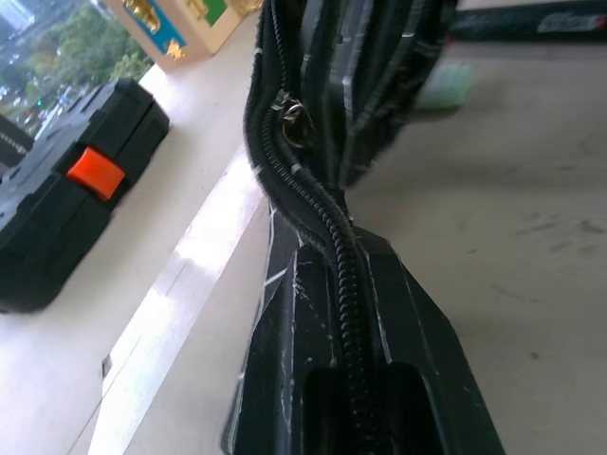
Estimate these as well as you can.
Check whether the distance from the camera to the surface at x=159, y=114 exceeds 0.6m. nope
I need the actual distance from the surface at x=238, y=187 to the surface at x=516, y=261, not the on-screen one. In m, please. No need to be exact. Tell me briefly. About 0.17m.
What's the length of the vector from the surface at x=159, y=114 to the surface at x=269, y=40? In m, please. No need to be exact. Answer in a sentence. That's roughly 0.28m.
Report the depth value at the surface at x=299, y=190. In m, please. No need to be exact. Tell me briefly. 0.08m from the camera.
